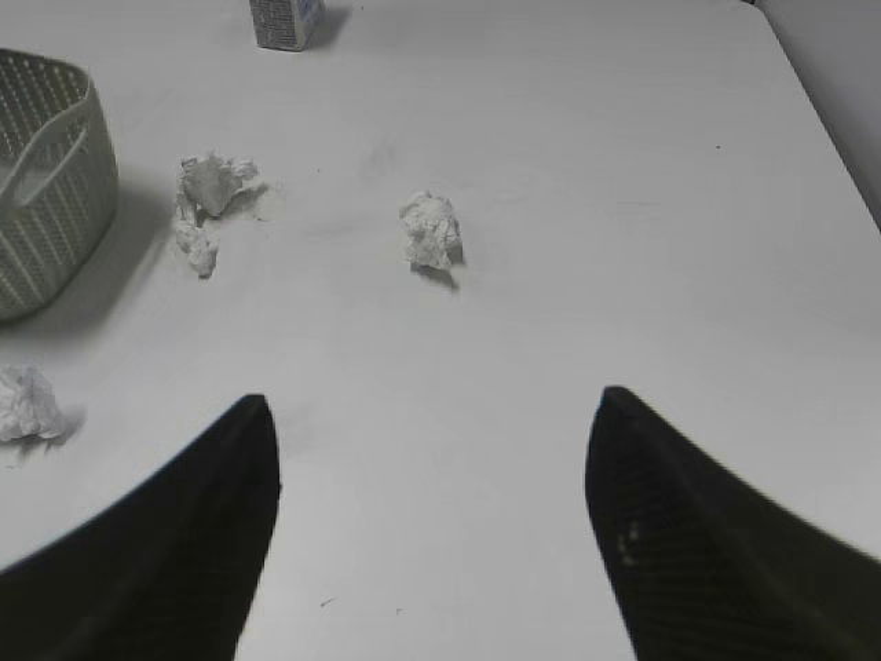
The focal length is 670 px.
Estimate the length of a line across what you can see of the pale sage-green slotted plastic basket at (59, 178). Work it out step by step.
Real span ≈ 14.9 cm
Edge pixels: (59, 61), (59, 292)
Span in pixels = 292 − 61 = 231 px
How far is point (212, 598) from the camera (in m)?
0.089
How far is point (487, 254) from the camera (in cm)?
42.0
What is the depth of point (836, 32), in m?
0.524
